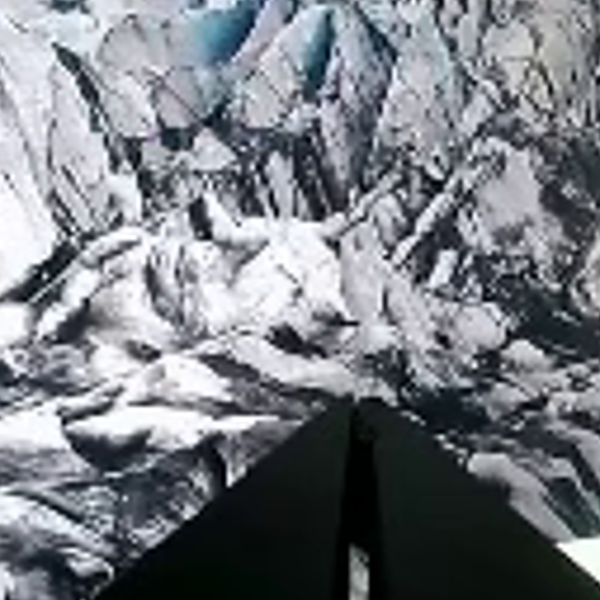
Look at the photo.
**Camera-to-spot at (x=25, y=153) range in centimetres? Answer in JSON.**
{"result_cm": 48.7}

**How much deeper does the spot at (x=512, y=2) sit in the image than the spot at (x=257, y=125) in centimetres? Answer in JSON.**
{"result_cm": 9.0}

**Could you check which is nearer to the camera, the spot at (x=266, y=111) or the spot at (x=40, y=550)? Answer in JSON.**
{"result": "spot at (x=40, y=550)"}

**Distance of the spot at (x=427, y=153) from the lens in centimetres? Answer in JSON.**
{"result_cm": 58.9}

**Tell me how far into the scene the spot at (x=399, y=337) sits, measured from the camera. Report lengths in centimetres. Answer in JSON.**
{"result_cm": 55.9}

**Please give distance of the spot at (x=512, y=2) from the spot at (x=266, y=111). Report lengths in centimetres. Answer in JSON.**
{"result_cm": 18.0}

